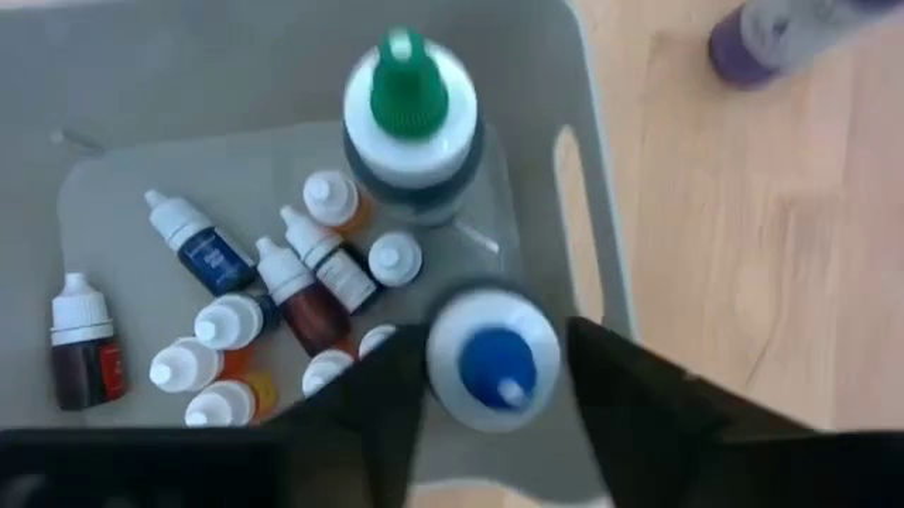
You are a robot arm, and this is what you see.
distance camera the purple-capped bottle at (773, 33)
A. 7 inches
B. 12 inches
A
